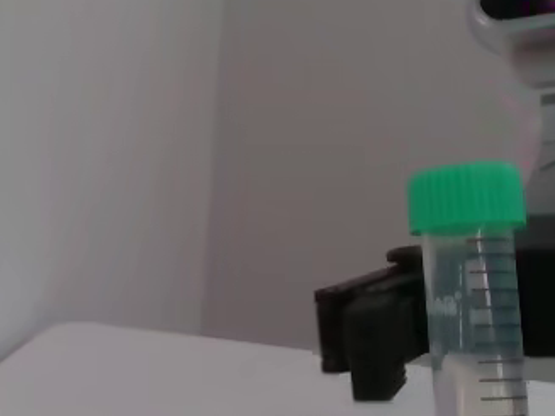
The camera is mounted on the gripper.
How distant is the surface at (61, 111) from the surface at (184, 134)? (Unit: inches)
12.5 in.
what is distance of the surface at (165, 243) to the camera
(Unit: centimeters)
118.2 cm.
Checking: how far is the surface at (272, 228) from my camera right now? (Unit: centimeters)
131.2 cm.
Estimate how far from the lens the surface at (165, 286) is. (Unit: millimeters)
1198 mm.
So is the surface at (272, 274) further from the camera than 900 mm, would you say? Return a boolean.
True
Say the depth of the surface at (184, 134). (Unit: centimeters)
119.7 cm.
